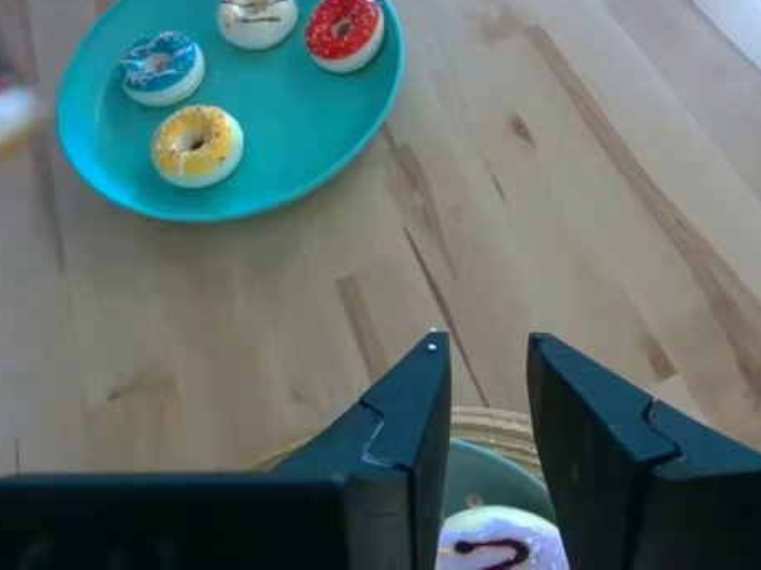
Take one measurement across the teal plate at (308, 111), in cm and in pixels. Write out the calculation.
Real size ≈ 19.1 cm
Edge pixels: (58, 99), (392, 99)
Size in pixels = 392 - 58 = 334 px
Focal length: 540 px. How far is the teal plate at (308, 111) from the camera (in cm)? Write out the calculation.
Distance from the camera = focal length · real size / size in pixels = 540 · 19.1 / 334 = 30.9 cm
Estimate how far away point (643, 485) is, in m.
0.06
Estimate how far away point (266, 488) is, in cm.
3.4
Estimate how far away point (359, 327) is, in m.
0.27
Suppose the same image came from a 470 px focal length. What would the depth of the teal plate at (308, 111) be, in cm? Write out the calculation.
Distance from the camera = focal length · real size / size in pixels = 470 · 19.1 / 334 = 26.9 cm
